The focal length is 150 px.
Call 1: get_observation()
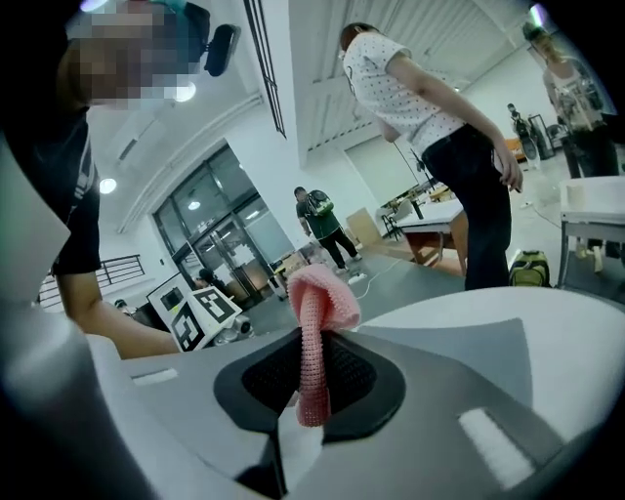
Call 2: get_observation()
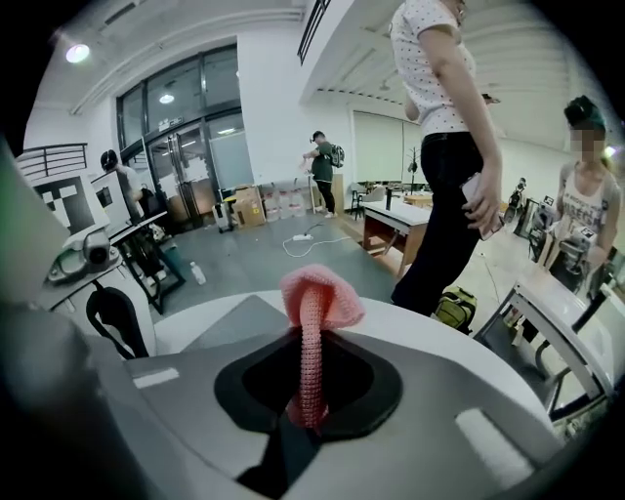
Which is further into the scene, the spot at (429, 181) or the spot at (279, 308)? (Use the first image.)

the spot at (429, 181)

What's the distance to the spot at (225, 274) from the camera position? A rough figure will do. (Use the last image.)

1.5 meters

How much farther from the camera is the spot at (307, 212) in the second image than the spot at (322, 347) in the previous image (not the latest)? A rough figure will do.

3.0 meters

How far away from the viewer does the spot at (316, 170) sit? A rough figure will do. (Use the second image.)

2.6 meters

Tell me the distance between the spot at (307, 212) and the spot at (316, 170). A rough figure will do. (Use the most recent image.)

0.9 meters

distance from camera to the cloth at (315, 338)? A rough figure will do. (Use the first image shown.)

0.1 meters

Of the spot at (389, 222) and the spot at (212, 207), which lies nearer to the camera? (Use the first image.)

the spot at (389, 222)

